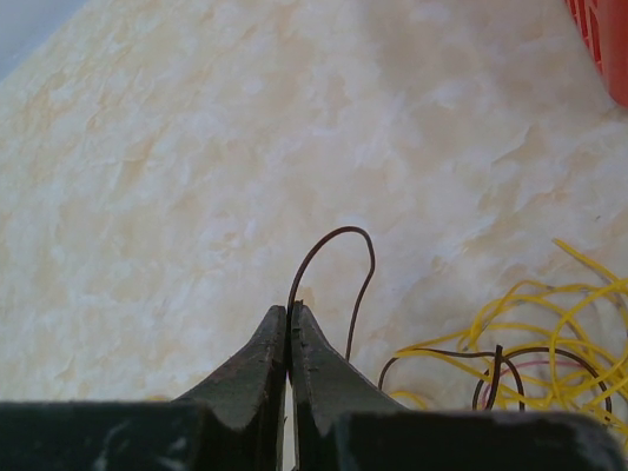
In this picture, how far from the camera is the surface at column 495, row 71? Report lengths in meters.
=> Roughly 0.249 meters from the viewpoint.
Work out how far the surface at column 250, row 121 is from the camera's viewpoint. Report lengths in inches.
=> Close to 12.9 inches.
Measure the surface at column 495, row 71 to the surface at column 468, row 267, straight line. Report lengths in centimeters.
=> I'd say 10.8 centimeters.
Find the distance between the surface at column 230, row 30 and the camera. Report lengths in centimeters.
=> The camera is 36.8 centimeters from the surface at column 230, row 30.
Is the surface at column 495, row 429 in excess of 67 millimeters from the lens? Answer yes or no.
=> no
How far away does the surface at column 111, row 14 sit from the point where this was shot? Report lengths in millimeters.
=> Its depth is about 471 millimeters.
